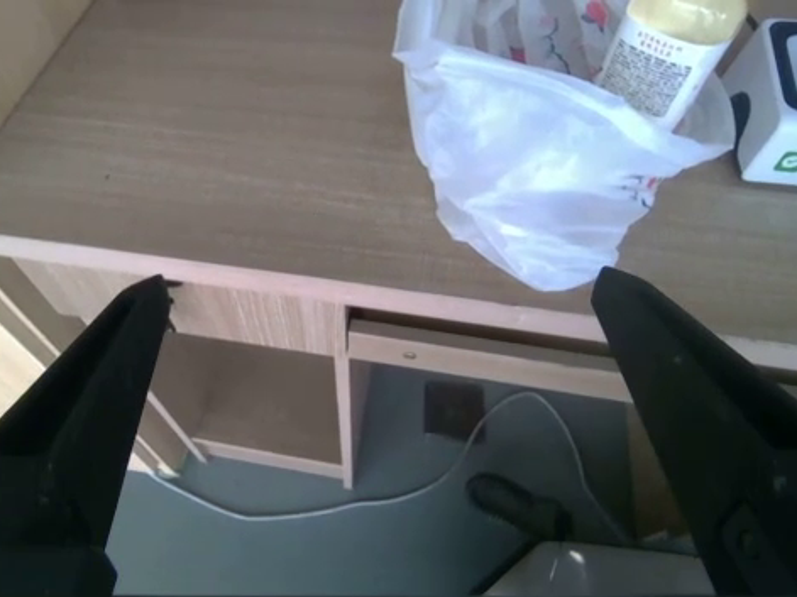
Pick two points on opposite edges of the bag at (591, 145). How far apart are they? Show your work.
Real size ≈ 21.6 cm
Opposite edges: (415, 145), (731, 145)
Size in the image = 731 − 415 = 316 px
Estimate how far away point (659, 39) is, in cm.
32.4
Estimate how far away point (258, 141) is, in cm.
45.6
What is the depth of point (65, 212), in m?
0.421
